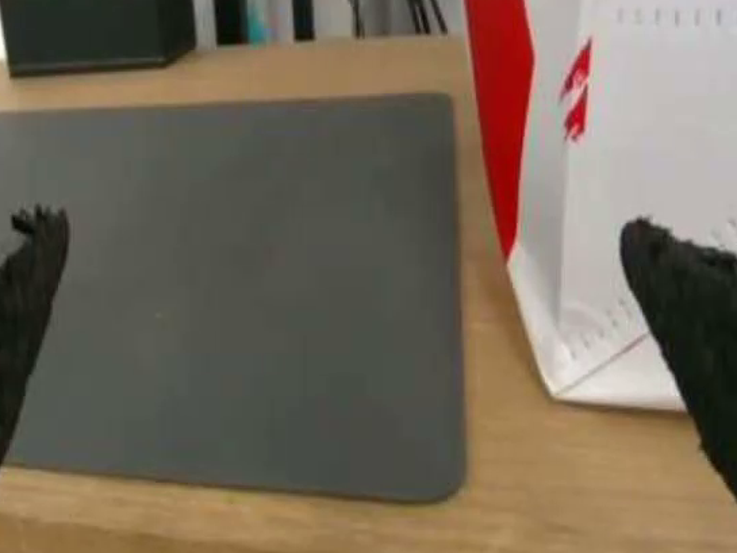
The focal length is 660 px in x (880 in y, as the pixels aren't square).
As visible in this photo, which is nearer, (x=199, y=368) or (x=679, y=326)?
(x=679, y=326)

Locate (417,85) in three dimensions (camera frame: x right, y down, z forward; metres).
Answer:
(0.042, -0.127, 0.592)

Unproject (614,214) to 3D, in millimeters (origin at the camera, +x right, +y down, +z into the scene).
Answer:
(74, -14, 211)

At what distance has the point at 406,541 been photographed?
193mm

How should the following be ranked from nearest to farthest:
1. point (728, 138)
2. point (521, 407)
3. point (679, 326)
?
1. point (679, 326)
2. point (728, 138)
3. point (521, 407)

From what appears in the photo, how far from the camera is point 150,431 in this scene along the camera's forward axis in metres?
0.228

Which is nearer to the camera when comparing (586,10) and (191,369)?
(586,10)

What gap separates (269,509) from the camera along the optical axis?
202 mm

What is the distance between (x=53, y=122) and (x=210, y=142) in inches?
7.24

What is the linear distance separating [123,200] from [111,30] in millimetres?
378

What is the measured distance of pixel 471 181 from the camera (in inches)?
15.93

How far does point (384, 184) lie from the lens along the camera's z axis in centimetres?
40.5

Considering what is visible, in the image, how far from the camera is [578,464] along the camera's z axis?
8.44 inches

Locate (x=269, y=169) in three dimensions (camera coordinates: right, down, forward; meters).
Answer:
(-0.066, -0.053, 0.433)

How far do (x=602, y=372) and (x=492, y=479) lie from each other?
4.6 centimetres

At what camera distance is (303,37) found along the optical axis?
1.501 metres

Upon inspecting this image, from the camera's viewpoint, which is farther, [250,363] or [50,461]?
[250,363]

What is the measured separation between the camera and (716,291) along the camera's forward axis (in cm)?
10.3

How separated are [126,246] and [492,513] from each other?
0.234 meters

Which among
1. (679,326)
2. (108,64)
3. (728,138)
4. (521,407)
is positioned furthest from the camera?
(108,64)

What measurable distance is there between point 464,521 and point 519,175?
0.301 ft

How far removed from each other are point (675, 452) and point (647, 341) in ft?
0.088

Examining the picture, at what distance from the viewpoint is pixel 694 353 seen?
109 mm
